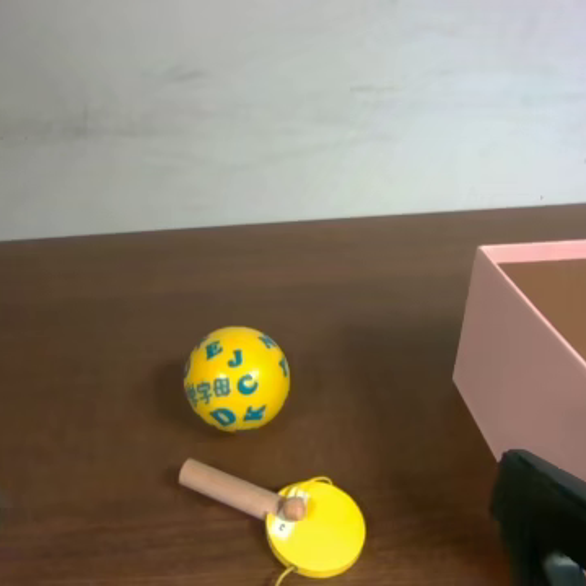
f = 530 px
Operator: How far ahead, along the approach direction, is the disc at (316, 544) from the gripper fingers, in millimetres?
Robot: 105 mm
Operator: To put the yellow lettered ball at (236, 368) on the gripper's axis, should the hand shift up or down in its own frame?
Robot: down
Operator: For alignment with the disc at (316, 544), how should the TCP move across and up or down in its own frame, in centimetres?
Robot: right by 3.4 cm, down by 14.9 cm
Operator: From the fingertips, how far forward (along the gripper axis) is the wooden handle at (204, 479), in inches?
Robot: 5.6 in
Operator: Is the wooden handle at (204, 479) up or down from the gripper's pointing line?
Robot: down
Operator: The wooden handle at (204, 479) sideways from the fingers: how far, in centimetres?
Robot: left by 2.3 cm
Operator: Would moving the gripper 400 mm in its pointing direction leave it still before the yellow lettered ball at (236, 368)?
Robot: no
